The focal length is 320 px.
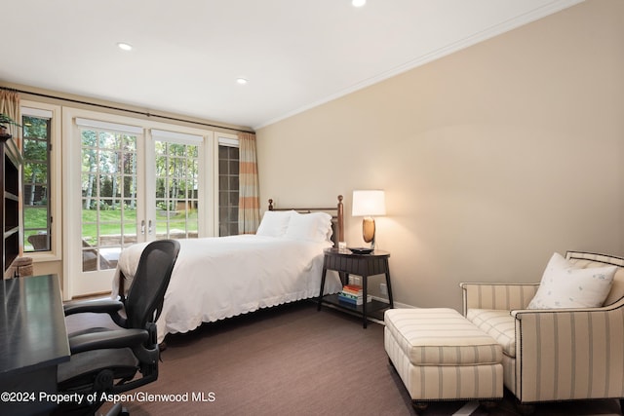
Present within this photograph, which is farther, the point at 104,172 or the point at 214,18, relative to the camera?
the point at 104,172

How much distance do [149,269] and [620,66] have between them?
3.10m

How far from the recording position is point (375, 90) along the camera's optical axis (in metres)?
3.60

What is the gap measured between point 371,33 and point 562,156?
5.67 ft

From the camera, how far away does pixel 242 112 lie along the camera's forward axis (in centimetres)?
480

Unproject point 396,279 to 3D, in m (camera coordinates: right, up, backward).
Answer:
(0.90, -0.76, -3.41)

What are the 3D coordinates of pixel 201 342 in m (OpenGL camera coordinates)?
(-0.93, -1.13, -2.70)

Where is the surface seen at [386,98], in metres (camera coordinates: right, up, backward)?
(0.81, 1.19, -3.49)

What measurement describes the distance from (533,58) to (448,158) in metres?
0.96

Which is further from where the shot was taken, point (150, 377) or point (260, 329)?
point (260, 329)

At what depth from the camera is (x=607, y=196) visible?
2111 mm

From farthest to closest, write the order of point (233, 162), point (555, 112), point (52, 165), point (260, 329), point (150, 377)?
point (233, 162), point (52, 165), point (260, 329), point (555, 112), point (150, 377)

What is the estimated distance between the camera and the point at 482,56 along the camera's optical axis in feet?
8.96

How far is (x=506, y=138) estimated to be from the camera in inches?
101

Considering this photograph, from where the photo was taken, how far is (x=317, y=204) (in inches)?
172

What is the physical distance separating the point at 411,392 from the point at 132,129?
4.56 m

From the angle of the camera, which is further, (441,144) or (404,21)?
(441,144)

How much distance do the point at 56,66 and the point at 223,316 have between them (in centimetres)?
302

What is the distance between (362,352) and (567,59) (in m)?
2.62

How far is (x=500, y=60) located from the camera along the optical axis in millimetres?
2621

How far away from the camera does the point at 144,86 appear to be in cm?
375

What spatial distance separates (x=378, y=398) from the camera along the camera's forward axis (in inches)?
74.4

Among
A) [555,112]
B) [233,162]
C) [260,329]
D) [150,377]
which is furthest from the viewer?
[233,162]
